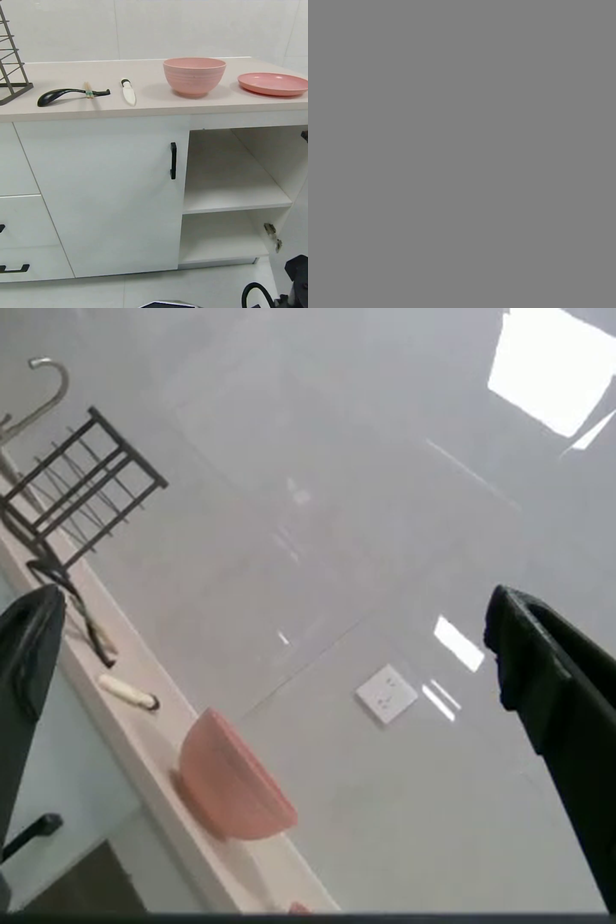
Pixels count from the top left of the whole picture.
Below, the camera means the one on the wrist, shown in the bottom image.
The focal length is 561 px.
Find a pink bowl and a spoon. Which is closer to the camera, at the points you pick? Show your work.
Pink bowl: at (234, 774), depth: about 50.5 cm
Spoon: at (81, 617), depth: about 68.5 cm
Comparison: 50.5 < 68.5
Closer: pink bowl
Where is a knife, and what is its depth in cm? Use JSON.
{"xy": [128, 694], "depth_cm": 59.9}
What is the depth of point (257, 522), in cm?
133.3
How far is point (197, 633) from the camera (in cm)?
125.6
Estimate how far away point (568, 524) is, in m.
1.118
